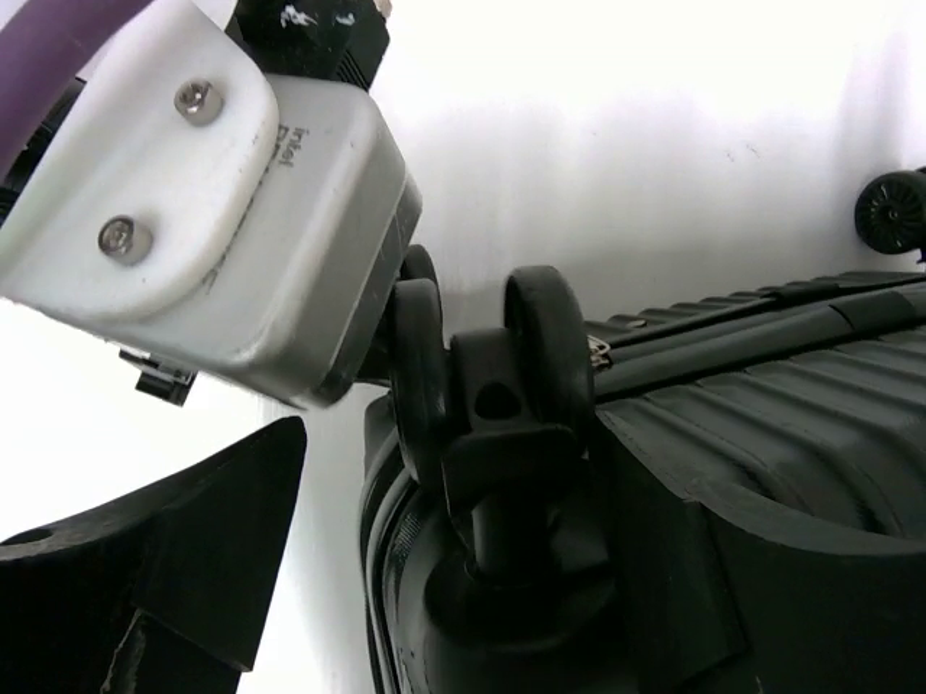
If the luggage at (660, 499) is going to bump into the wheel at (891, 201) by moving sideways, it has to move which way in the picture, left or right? Right
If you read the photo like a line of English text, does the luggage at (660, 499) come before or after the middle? After
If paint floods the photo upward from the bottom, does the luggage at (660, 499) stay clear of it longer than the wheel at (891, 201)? No
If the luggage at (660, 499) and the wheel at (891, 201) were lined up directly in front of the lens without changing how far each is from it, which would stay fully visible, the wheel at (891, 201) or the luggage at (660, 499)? The luggage
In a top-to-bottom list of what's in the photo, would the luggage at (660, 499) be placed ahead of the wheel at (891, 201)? No
